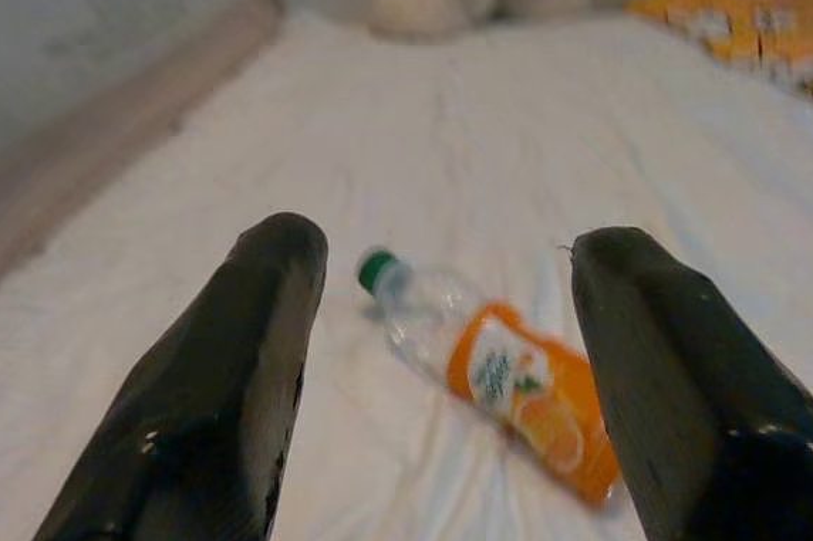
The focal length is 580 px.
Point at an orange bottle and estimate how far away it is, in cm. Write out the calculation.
Position in the image: (509, 376)
Opposite edges: (467, 402), (529, 324)
Apparent span = sqrt((529 - 467)**2 + (402 - 324)**2) = 100 px
Actual span ~ 5.3 cm
Distance from the camera = focal length * actual span / apparent span = 580 * 5.3 / 100 = 30.7 cm
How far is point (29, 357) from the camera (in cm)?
35.0
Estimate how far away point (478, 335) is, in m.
0.311
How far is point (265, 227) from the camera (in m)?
0.098
